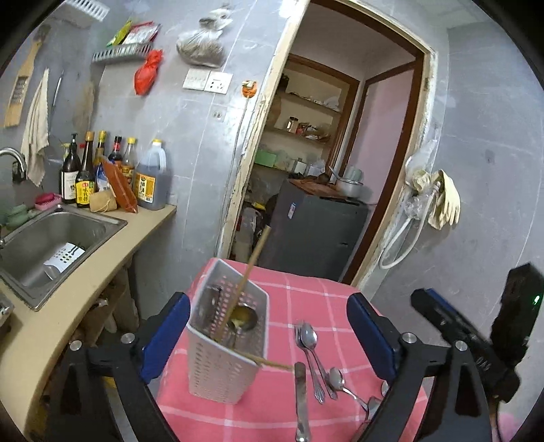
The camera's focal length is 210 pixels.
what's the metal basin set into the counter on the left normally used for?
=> washing dishes
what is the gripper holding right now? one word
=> nothing
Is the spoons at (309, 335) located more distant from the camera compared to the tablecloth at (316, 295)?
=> no
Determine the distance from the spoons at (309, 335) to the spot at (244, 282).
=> 205 mm
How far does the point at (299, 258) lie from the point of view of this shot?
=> 1371 mm
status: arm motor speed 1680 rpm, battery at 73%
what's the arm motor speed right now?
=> 1680 rpm
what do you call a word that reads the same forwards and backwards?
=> a word that reads the same both ways is called a palindrome.
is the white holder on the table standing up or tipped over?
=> standing upright
